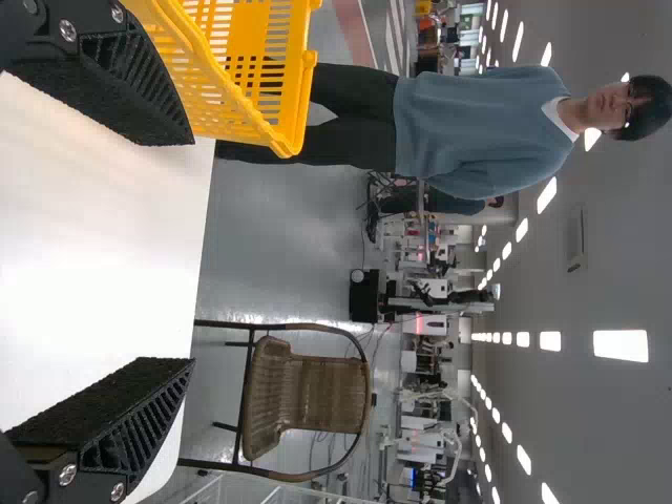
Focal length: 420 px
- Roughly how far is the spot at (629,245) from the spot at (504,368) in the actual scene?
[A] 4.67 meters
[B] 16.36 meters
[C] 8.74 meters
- [A] 4.67 meters
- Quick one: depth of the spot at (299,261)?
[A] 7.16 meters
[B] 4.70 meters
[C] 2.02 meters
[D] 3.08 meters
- [D] 3.08 meters
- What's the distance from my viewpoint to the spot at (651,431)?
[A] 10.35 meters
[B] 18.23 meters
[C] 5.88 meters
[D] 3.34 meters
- [D] 3.34 meters
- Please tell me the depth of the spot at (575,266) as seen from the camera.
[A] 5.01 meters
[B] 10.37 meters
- [A] 5.01 meters
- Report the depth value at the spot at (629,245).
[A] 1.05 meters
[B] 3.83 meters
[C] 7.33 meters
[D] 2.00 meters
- [B] 3.83 meters
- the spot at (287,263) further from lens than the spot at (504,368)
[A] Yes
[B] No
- [B] No
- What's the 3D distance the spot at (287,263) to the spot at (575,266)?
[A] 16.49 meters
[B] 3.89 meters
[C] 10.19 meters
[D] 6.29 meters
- [B] 3.89 meters
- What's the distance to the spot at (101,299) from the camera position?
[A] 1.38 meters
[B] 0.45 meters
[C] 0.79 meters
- [B] 0.45 meters
